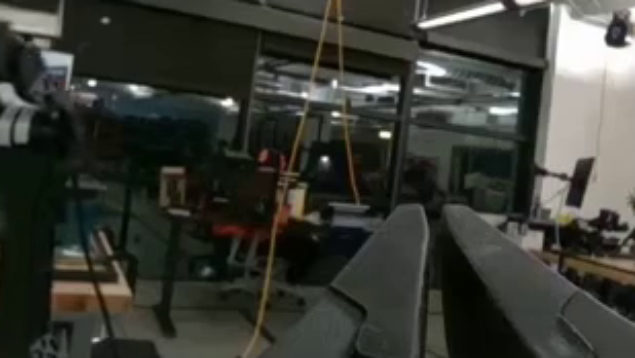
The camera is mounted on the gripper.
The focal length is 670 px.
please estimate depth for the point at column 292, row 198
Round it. Approx. 15 feet
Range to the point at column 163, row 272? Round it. Approx. 14 feet
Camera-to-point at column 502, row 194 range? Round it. Approx. 16 feet
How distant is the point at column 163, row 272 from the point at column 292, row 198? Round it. Approx. 3 feet
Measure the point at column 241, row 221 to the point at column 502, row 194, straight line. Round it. Approx. 6 feet
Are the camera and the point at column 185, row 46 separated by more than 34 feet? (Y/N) N
